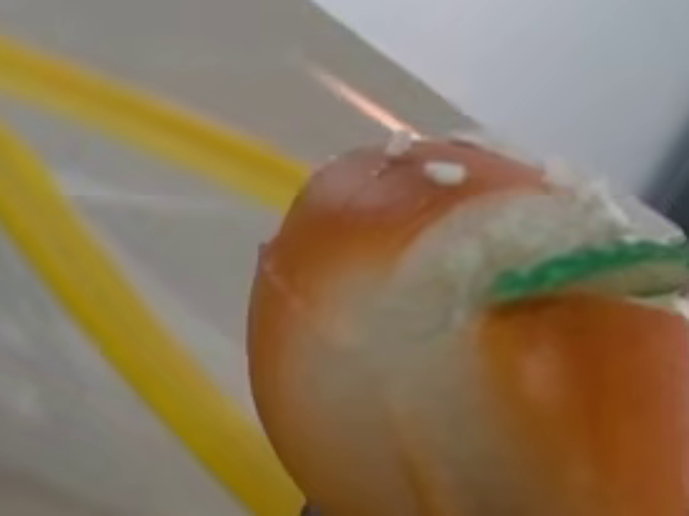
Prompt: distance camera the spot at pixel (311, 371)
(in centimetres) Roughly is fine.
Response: Maybe 6 centimetres.

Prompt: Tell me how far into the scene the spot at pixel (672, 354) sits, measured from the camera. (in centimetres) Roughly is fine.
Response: About 6 centimetres.

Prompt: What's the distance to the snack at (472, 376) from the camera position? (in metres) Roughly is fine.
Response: It's about 0.06 metres away.

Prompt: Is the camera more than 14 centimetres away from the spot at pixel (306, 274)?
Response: no

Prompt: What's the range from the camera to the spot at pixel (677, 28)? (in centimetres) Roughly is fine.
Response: Approximately 84 centimetres.

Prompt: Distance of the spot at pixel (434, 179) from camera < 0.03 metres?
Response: no

